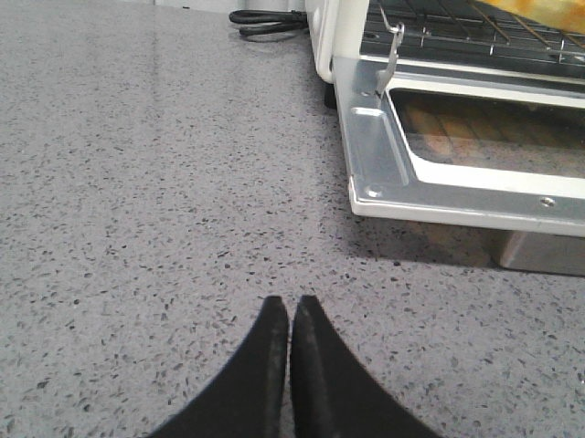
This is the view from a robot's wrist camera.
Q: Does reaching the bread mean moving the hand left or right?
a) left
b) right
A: b) right
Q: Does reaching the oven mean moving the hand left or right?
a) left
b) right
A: b) right
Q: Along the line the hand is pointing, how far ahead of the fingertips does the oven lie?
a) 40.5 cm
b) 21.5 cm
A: b) 21.5 cm
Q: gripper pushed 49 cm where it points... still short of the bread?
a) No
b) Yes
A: a) No
